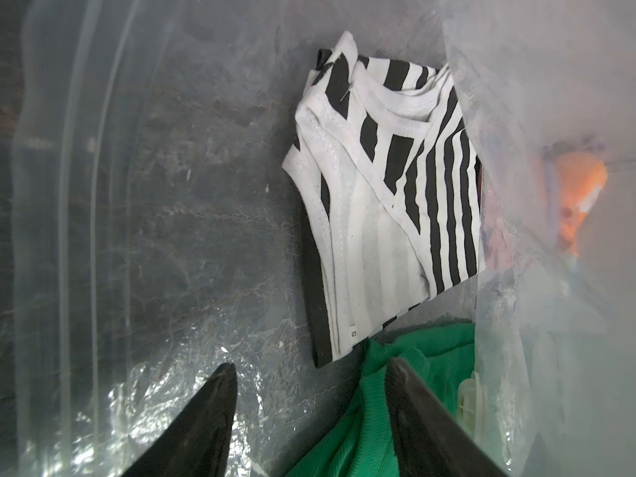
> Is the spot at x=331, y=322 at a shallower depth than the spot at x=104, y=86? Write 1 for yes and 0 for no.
0
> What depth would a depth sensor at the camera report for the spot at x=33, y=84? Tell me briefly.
Somewhere near 84 millimeters.
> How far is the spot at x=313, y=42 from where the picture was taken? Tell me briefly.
163 millimeters from the camera.
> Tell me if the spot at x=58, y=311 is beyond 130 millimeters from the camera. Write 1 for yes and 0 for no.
0
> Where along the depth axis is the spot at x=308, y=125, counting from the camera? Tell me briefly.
135 millimeters, roughly.
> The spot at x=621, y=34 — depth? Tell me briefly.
Maybe 362 millimeters.
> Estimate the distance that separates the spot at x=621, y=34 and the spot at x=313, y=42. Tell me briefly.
roughly 479 millimeters
